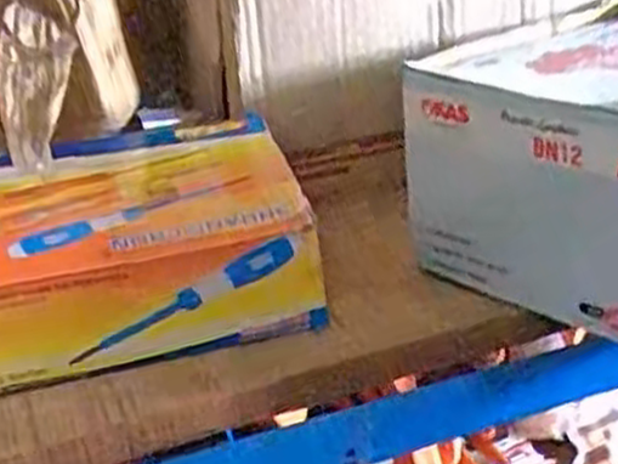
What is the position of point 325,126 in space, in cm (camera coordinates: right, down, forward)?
(1.0, -6.0, 54.9)

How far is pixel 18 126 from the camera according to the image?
0.457 meters

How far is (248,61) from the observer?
0.512 m

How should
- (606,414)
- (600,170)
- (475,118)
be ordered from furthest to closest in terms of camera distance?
(606,414)
(475,118)
(600,170)

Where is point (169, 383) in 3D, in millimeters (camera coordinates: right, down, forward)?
(-58, 63, 401)

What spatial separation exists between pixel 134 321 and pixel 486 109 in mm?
174

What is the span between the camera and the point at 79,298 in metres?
0.395

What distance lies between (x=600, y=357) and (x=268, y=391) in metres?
0.139

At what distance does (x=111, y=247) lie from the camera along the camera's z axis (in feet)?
1.314

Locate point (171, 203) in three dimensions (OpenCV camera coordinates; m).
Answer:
(-0.060, -0.013, 0.429)

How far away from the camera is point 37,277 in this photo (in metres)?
0.389

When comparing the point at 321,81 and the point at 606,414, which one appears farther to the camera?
the point at 606,414

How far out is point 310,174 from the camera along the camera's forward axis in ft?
1.845

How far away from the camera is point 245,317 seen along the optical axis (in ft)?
1.383

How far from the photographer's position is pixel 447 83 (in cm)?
42.2

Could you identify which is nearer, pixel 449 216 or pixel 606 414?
pixel 449 216

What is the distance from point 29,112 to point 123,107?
0.061 meters

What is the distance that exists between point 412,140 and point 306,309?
0.096 meters

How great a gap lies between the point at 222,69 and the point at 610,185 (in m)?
0.246

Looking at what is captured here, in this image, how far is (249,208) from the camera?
0.412 metres

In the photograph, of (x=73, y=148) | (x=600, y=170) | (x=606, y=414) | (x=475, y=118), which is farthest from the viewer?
(x=606, y=414)

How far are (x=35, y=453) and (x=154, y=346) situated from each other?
0.070 metres
